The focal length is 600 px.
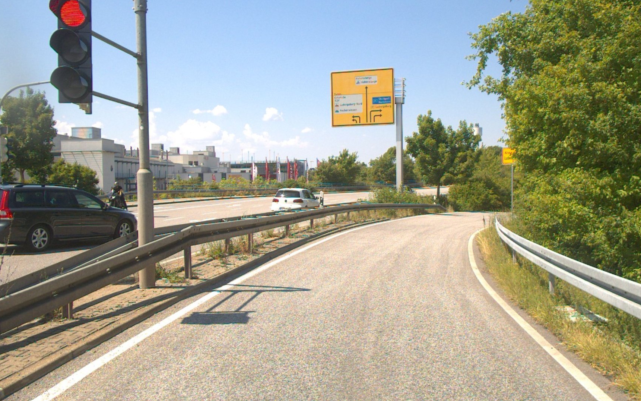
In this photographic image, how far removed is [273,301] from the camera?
28.0 ft

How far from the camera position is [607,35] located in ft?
33.5

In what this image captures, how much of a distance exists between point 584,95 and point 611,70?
127cm

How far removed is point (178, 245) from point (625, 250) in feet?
22.1

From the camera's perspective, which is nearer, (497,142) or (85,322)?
(85,322)

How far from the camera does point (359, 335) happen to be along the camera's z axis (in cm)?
654

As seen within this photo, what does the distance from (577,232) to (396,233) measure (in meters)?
11.8

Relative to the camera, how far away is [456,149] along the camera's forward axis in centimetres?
4930

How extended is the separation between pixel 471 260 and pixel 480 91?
4.19m

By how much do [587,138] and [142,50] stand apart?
264 inches

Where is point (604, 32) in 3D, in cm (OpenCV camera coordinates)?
(473, -266, 994)

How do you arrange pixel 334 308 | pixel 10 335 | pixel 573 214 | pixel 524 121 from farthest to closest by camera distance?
pixel 524 121 → pixel 573 214 → pixel 334 308 → pixel 10 335

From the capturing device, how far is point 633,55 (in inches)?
341

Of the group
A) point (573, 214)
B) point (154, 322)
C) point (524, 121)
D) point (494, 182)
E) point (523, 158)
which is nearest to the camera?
point (154, 322)

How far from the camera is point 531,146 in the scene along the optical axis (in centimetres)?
1282

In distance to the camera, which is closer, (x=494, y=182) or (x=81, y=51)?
(x=81, y=51)

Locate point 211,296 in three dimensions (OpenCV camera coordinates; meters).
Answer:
(-1.55, 1.30, 8.59)

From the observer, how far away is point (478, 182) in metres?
60.5

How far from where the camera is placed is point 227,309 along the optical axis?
7661mm

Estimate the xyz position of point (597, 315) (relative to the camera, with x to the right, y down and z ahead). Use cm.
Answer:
(347, 138, 753)

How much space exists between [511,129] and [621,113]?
4449 mm

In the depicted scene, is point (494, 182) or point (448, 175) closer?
point (448, 175)

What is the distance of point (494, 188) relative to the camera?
59.6 meters
